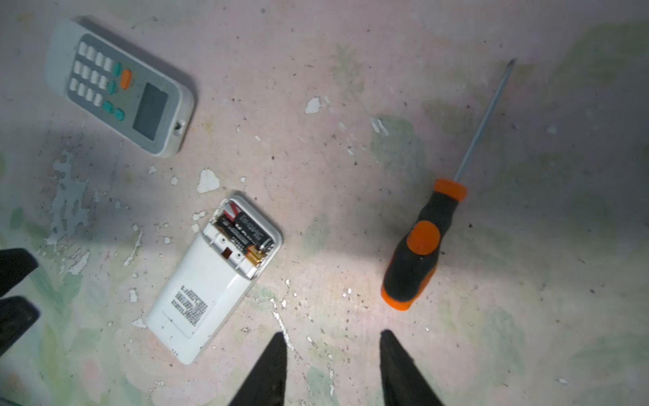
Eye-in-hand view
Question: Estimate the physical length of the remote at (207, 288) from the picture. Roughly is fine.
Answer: ~129 millimetres

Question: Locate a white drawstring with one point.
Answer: I can't answer that: there isn't a white drawstring in the photo.

